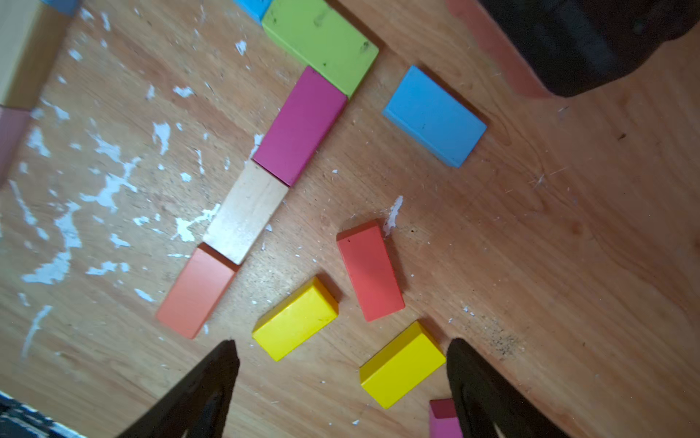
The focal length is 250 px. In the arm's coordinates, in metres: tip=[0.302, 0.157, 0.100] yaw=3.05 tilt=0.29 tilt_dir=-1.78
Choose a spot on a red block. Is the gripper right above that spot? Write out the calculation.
Red block: pixel (361, 244)
Where the gripper would land: (340, 265)
Offset right in the picture ≈ 0.013 m
Offset up in the picture ≈ 0.020 m
Picture right, in the arm's axes = (cos(yaw), sin(yaw)) = (cos(3.05), sin(3.05)) = (-0.996, 0.091)
Picture up, in the arm's axes = (-sin(yaw), cos(yaw)) = (-0.091, -0.996)
Move = offset right × picture right + offset up × picture up = 0.013 × (-0.996, 0.091) + 0.020 × (-0.091, -0.996) = (-0.015, -0.019) m
Target = tip + move = (0.302, 0.157) + (-0.015, -0.019) = (0.287, 0.138) m
Distance to move = √((-0.015)² + (-0.019)²) = 0.024 m
Lined up (within 0.02 m)? 0.024 ≥ 0.02, so no
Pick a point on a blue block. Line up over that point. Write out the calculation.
Blue block: pixel (424, 110)
Where the gripper would land: (340, 265)
Offset right in the picture ≈ 0.049 m
Offset up in the picture ≈ 0.099 m
Picture right, in the arm's axes = (cos(yaw), sin(yaw)) = (cos(3.05), sin(3.05)) = (-0.996, 0.091)
Picture up, in the arm's axes = (-sin(yaw), cos(yaw)) = (-0.091, -0.996)
Move = offset right × picture right + offset up × picture up = 0.049 × (-0.996, 0.091) + 0.099 × (-0.091, -0.996) = (-0.058, -0.094) m
Target = tip + move = (0.302, 0.157) + (-0.058, -0.094) = (0.244, 0.063) m
Distance to move = √((-0.058)² + (-0.094)²) = 0.110 m
Lined up before the move (within 0.02 m)? 0.110 ≥ 0.02, so no
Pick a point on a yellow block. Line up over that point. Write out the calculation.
Yellow block: pixel (407, 361)
Where the gripper would land: (340, 265)
Offset right in the picture ≈ 0.049 m
Offset up in the picture ≈ -0.065 m
Picture right, in the arm's axes = (cos(yaw), sin(yaw)) = (cos(3.05), sin(3.05)) = (-0.996, 0.091)
Picture up, in the arm's axes = (-sin(yaw), cos(yaw)) = (-0.091, -0.996)
Move = offset right × picture right + offset up × picture up = 0.049 × (-0.996, 0.091) + (-0.065) × (-0.091, -0.996) = (-0.043, 0.069) m
Target = tip + move = (0.302, 0.157) + (-0.043, 0.069) = (0.259, 0.226) m
Distance to move = √((-0.043)² + 0.069²) = 0.081 m
Lined up before the move (within 0.02 m)? 0.081 ≥ 0.02, so no
